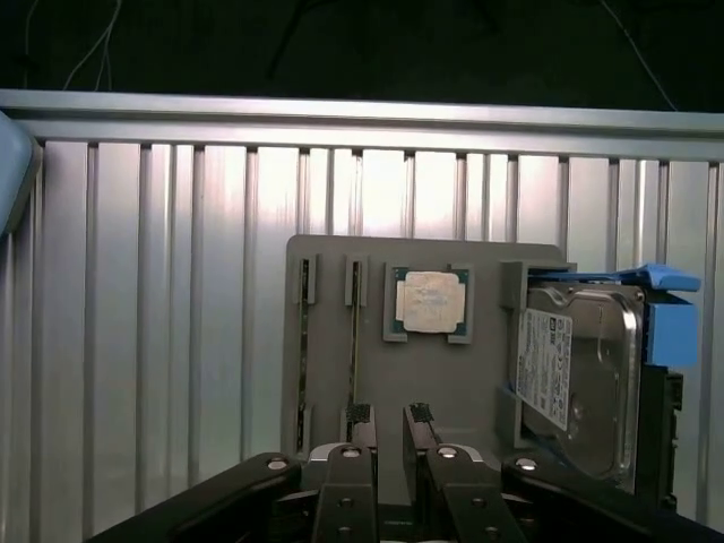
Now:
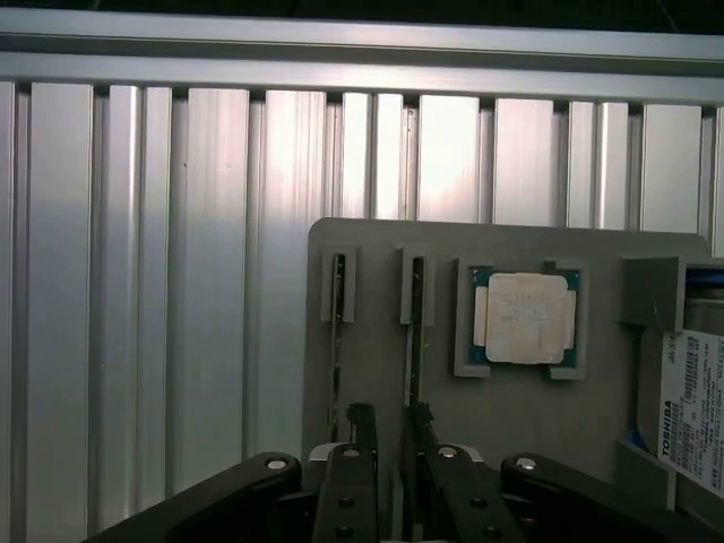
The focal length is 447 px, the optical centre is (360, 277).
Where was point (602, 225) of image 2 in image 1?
[490, 237]
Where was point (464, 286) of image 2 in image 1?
[389, 280]
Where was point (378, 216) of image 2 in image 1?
[334, 232]
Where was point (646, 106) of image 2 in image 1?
[520, 156]
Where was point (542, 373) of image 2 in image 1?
[443, 339]
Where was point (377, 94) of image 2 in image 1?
[333, 149]
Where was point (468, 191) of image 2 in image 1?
[397, 214]
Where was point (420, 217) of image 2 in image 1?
[363, 233]
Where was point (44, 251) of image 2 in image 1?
[107, 256]
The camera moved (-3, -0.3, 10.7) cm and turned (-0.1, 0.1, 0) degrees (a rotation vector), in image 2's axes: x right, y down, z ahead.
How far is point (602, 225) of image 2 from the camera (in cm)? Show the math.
In image 1: (490, 237)
Lens distortion: small
Corrected for the turn = (490, 237) rotated by (0.1, -0.1, 0) degrees = (489, 236)
Parallax in x = 489 - 602 = -113 px
Pixels from centre = 489 - 360 = 129 px
Depth = (focal length × move right - pixels from centre × move ahead) / parallax = (447 × (-3) - 129 × 10.7) / (-113) = (-1341 - 1380.3) / (-113) = -2721.3 / (-113) = 24.1 cm
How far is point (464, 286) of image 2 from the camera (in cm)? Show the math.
In image 1: (389, 280)
Lens distortion: small
Corrected for the turn = (389, 280) rotated by (0.1, -0.1, 0) degrees = (388, 279)
Parallax in x = 388 - 464 = -76 px
Pixels from centre = 388 - 360 = 28 px
Depth = (focal length × move right - pixels from centre × move ahead) / parallax = (447 × (-3) - 28 × 10.7) / (-76) = (-1341 - 299.6) / (-76) = -1640.6 / (-76) = 21.6 cm
